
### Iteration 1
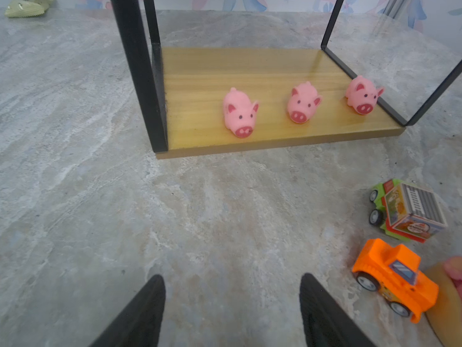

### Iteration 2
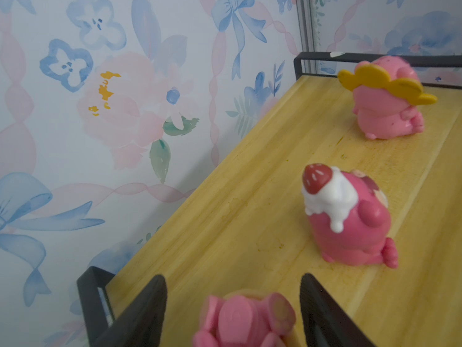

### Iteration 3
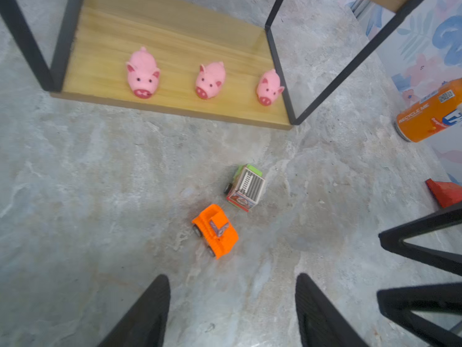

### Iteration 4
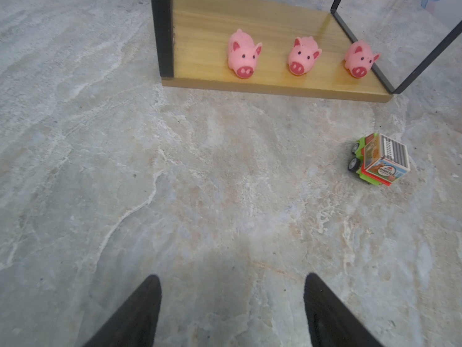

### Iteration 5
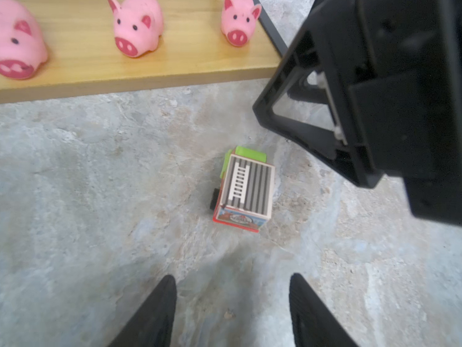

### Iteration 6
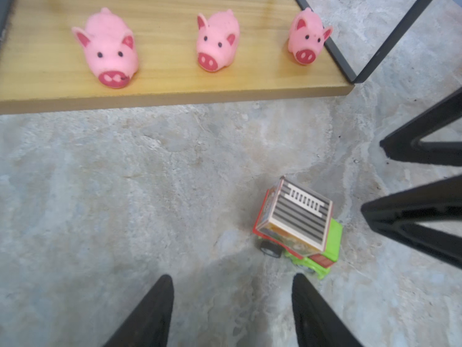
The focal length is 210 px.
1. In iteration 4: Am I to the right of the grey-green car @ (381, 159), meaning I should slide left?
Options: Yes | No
No
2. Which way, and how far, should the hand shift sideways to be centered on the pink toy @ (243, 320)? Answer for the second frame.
right: 0.5 cm
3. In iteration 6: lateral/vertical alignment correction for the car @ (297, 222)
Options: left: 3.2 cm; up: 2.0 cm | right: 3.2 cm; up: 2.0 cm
right: 3.2 cm; up: 2.0 cm
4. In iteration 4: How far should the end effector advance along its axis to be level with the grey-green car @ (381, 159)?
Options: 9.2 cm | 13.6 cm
9.2 cm
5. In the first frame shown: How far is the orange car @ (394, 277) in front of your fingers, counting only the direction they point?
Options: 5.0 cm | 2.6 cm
2.6 cm
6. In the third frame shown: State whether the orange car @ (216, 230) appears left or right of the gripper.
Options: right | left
left
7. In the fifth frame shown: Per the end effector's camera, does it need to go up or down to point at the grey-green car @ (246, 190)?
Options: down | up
up
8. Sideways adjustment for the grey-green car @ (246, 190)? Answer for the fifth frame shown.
right: 0.8 cm
